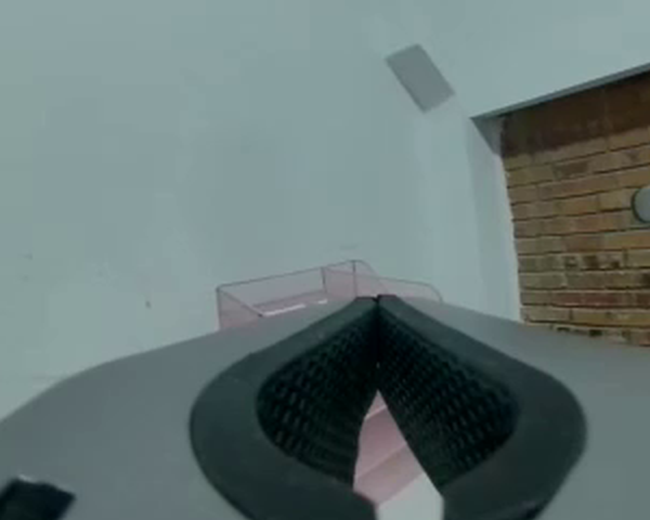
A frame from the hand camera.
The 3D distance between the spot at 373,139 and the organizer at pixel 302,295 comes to 460 mm.
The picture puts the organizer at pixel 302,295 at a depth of 693 mm.
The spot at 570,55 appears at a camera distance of 563 mm.
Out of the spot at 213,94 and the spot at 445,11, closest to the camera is the spot at 213,94.
